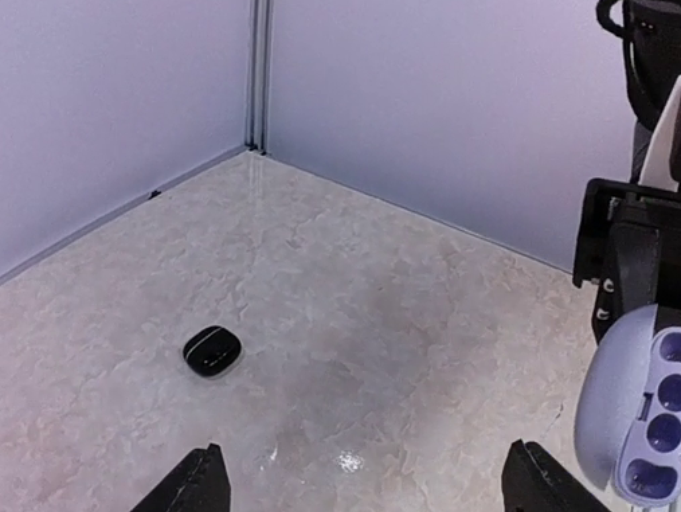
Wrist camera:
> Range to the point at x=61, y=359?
That's 41.5 cm.
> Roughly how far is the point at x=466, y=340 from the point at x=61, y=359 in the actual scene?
Around 42.5 cm.
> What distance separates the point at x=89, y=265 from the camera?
Somewhere near 53.3 cm.
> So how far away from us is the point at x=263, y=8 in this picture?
About 73.2 cm.
